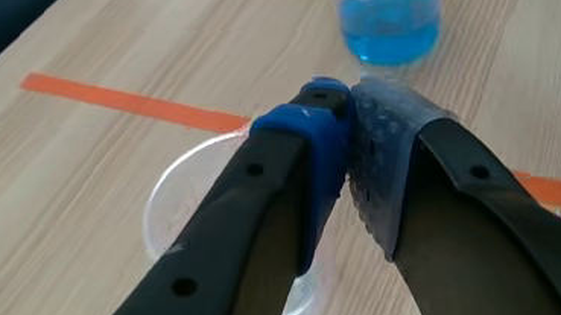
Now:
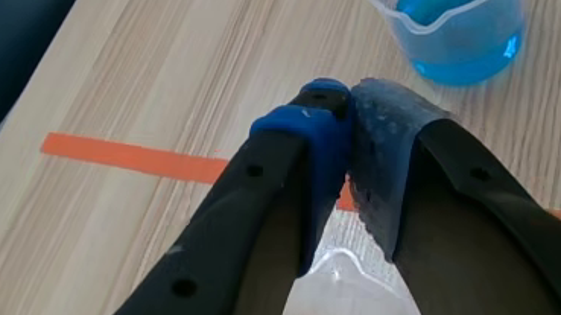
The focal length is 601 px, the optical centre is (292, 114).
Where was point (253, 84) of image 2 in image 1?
[217, 54]
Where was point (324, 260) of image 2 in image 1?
hidden
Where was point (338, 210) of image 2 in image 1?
hidden
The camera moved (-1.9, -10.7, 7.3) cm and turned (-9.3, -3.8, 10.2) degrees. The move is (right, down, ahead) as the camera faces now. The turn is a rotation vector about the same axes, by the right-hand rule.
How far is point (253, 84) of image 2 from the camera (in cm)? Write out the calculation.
Same point in image 1: (217, 54)
Lens distortion: small
Without the rotation = (217, 54) rotated by (9.3, 3.8, -10.2) degrees = (237, -35)
Shift in y = -35 - 84 = -119 px
Pixels from centre = -35 - 114 = -149 px
Depth = (focal length × move down - pixels from centre × move ahead) / shift = (601 × (-10.7) - (-149) × 7.3) / (-119) = (-6430.7 - (-1087.7)) / (-119) = -5343 / (-119) = 44.9 cm
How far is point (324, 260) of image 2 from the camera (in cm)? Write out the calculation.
Same point in image 1: hidden, so can't triangulate
Estimated depth ≈ 35.1 cm
